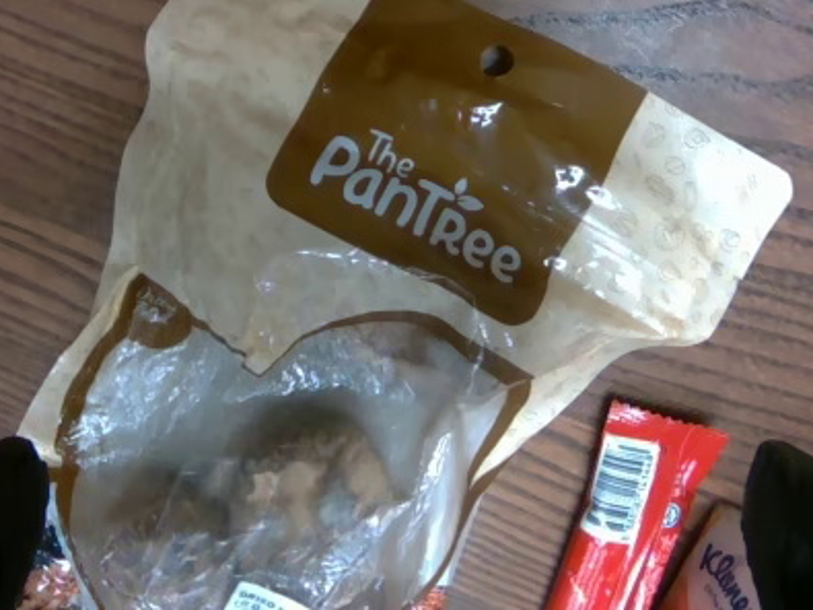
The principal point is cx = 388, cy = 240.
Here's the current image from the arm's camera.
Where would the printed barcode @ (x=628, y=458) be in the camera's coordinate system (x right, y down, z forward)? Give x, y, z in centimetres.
(6.9, 6.2, 18.9)
